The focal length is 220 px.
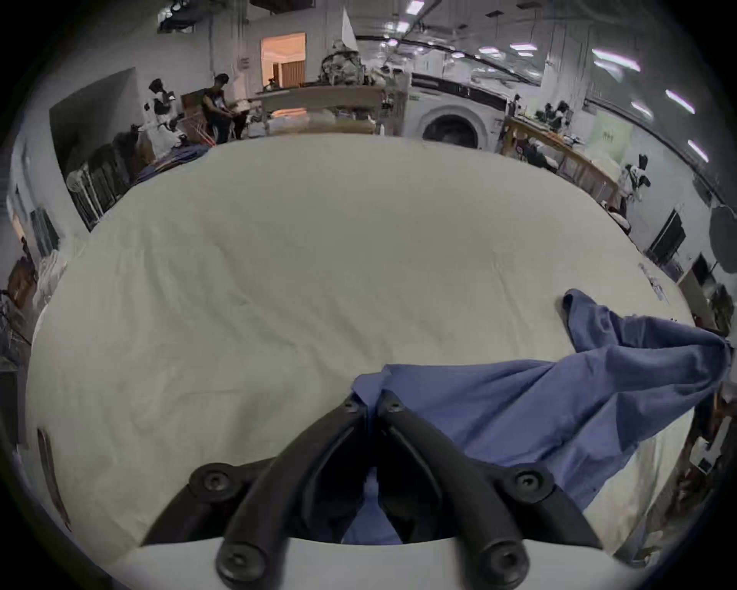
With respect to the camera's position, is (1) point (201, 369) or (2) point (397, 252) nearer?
(1) point (201, 369)

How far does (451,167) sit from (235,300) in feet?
1.717

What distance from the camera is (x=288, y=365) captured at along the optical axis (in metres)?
0.158

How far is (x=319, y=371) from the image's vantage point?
158 millimetres

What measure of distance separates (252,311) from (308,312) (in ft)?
0.173

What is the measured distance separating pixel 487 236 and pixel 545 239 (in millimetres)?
148

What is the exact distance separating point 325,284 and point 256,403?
0.122 metres

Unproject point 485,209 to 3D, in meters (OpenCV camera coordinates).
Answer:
(0.204, -0.151, 0.330)

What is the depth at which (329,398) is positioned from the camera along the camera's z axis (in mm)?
146

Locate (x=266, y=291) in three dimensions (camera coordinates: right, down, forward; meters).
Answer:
(-0.098, -0.004, 0.195)

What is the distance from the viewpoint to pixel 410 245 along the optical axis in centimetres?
25.0

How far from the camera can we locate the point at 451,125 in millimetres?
939

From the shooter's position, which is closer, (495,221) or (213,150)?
(495,221)

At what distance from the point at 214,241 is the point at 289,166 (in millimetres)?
248

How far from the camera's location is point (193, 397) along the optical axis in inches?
5.04

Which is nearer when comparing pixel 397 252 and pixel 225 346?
pixel 225 346

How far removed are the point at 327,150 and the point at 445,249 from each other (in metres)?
0.410

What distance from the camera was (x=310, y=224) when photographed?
0.259 m

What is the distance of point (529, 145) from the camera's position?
104.96 inches

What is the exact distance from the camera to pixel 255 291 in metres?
0.194

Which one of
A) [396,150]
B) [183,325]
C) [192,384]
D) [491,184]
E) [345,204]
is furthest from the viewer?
[396,150]

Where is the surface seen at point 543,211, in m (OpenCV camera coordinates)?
(0.404, -0.194, 0.376)

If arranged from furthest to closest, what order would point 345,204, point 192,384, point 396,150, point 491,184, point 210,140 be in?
point 210,140, point 396,150, point 491,184, point 345,204, point 192,384
